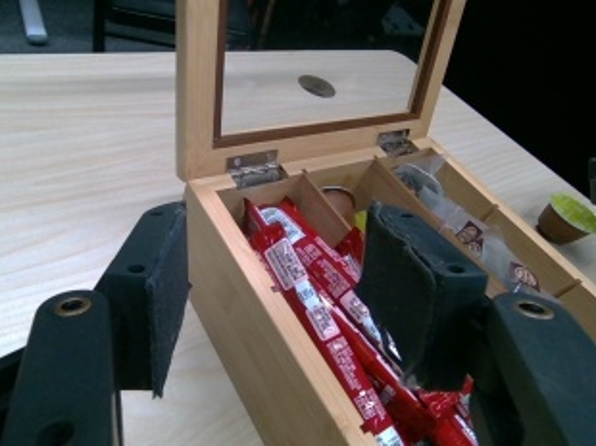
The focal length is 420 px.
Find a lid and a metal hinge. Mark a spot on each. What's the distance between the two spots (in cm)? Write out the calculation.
Lid: at (291, 104), depth ≈ 26.8 cm
Metal hinge: at (254, 170), depth ≈ 25.9 cm
Difference in the image plane ≈ 4.9 cm
Depth difference = 26.8 - 25.9 = 0.9 cm
Distance = √(difference in the image plane² + depth difference²) = √(4.9² + 0.9²) = 5.0 cm
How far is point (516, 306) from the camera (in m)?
0.067
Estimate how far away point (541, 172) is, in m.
0.527
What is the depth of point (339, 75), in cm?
28.1
